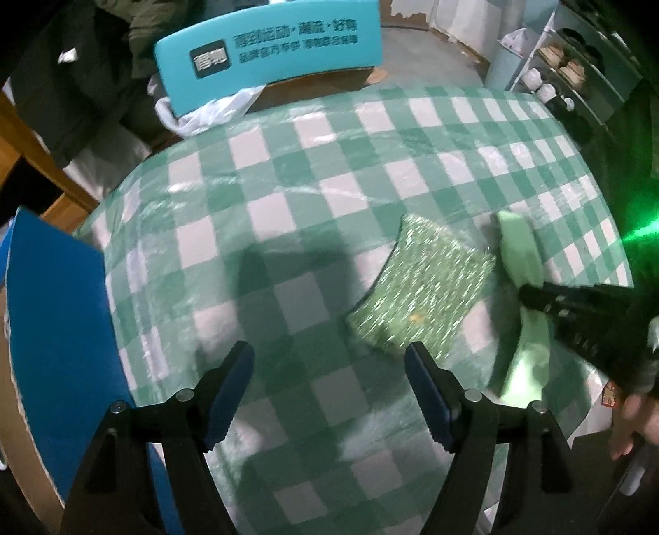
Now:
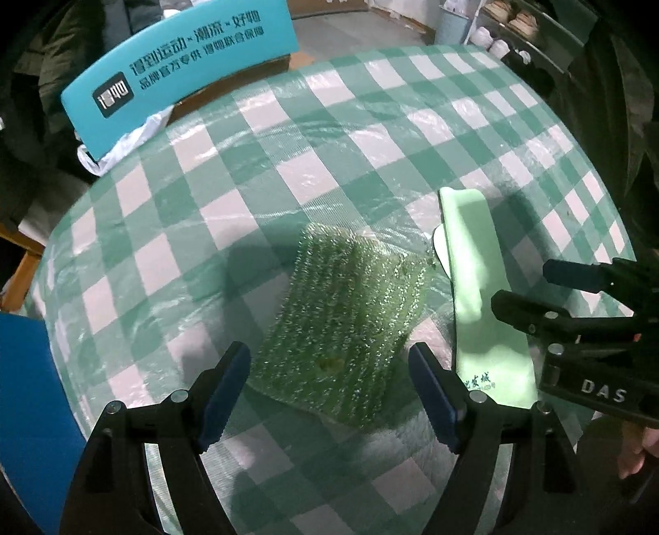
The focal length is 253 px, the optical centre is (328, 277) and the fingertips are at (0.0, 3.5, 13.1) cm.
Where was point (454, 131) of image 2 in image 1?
[509, 168]
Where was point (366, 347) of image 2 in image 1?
[444, 310]
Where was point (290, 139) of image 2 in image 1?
[395, 146]
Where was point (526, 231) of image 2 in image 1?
[552, 254]
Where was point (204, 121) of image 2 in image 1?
[325, 110]
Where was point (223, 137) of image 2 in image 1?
[341, 128]
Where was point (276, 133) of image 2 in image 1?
[384, 137]
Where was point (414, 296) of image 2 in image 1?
[478, 280]
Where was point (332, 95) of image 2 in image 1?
[427, 119]
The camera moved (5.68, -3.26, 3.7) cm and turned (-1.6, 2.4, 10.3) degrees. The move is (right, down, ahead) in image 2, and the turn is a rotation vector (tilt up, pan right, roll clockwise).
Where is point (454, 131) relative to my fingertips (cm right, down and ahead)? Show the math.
In image 1: (509, 168)
Lens distortion: too large to triangulate
Depth by eye ≈ 17.3 cm
Right of the camera ≈ 11.0 cm
Down from the camera ≈ -12.6 cm
From the fingertips = (right, down, depth) - fingertips = (11.0, -12.6, 17.3) - (0.0, 3.5, 13.1) = (11.0, -16.1, 4.2) cm
Is that point where the fingertips would close? no
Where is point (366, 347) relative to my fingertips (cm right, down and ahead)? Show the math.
In image 1: (444, 310)
Lens distortion: too large to triangulate
Depth by eye ≈ 13.4 cm
Right of the camera = (x - centre x) * depth / focal length = (366 - 328) * 13.4 / 253 = 2.0 cm
Down from the camera = (y - centre y) * depth / focal length = (347 - 277) * 13.4 / 253 = 3.7 cm
From the fingertips = (right, down, depth) - fingertips = (2.0, 3.7, 13.4) - (0.0, 3.5, 13.1) = (2.0, 0.2, 0.3) cm
Is that point where the fingertips would close? maybe
